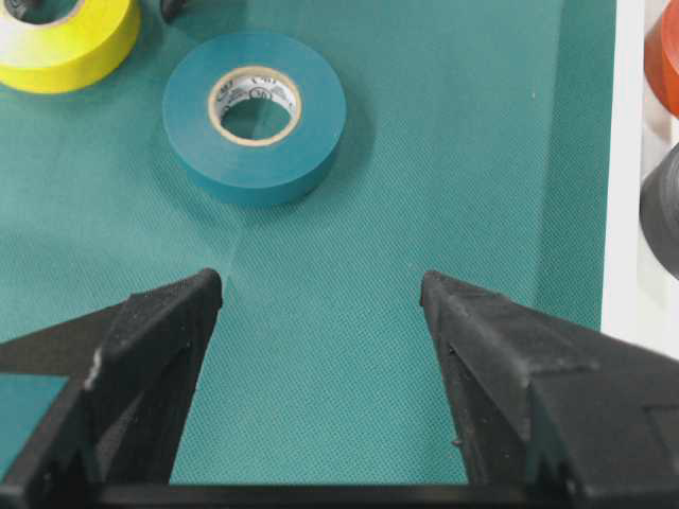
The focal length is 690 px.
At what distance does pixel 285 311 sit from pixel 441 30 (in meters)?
0.15

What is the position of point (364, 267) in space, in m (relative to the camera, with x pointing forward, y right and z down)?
(0.271, 0.011, 0.001)

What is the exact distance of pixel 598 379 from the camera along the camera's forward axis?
88mm

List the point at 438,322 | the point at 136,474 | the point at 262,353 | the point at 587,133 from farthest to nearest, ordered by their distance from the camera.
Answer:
the point at 587,133 → the point at 262,353 → the point at 438,322 → the point at 136,474

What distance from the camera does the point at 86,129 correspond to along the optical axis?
0.936 feet

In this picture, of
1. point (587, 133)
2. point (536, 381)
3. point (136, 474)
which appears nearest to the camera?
point (536, 381)

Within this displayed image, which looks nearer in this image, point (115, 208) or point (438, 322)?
point (438, 322)

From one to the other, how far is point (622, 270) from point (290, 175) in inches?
4.84

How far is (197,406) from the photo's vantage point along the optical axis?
0.25 metres

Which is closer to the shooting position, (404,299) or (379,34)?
(404,299)

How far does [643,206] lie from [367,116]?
4.64 inches

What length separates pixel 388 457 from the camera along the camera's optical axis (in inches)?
9.70

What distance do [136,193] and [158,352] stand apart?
0.18m

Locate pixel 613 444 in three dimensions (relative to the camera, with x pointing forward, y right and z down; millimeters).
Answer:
(79, 32, 21)

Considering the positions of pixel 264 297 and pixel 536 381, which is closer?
pixel 536 381

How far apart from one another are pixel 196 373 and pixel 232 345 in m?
0.12

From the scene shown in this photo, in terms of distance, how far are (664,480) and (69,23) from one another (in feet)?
0.91

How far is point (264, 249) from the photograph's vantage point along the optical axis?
27.2cm

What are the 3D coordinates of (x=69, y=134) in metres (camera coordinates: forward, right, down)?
(0.284, -0.110, -0.054)

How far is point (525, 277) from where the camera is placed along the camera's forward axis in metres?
0.27

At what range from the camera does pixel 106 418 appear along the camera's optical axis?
93 millimetres

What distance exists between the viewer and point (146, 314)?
0.12 m

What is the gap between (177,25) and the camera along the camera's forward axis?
306mm
